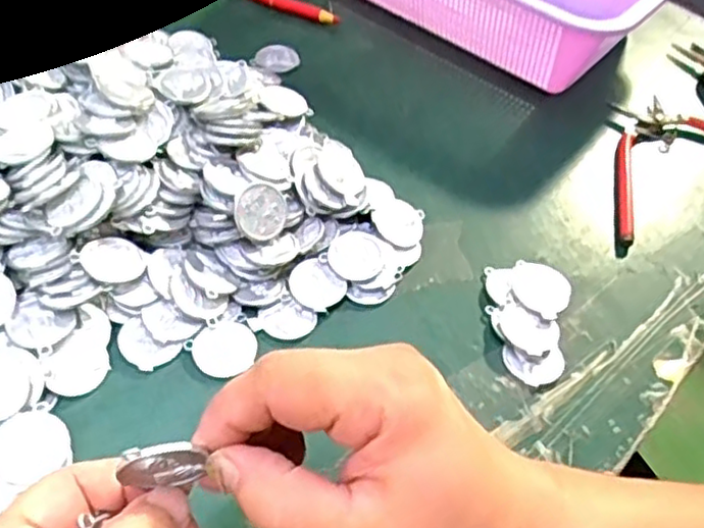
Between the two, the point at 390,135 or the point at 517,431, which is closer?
the point at 517,431

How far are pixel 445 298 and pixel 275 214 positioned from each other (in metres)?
0.099

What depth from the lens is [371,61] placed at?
50.7cm

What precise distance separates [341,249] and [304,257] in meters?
0.021

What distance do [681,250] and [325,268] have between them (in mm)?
212

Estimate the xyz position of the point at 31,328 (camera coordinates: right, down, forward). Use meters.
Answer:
(-0.145, 0.029, 0.320)

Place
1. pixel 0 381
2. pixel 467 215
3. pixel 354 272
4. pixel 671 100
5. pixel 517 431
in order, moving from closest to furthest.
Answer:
pixel 0 381 → pixel 517 431 → pixel 354 272 → pixel 467 215 → pixel 671 100

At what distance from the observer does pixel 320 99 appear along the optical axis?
47.0cm

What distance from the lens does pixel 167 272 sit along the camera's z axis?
1.133 ft

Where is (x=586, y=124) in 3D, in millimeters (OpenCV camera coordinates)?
(162, -96, 492)

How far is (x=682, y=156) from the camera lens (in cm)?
47.0

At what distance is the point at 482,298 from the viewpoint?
0.376m

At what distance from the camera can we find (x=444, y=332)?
1.187 ft

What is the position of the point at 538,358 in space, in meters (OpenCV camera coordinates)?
(0.092, 0.047, 0.350)

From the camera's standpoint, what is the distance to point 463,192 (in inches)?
16.74

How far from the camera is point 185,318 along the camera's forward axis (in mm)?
342

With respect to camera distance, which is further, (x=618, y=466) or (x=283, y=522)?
(x=618, y=466)

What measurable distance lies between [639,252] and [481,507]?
0.813 feet

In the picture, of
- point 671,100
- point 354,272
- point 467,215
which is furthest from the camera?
point 671,100

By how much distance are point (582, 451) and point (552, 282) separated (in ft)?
0.307

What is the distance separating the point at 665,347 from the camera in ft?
1.222

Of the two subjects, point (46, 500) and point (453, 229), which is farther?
point (453, 229)

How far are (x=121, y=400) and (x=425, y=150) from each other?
237 millimetres
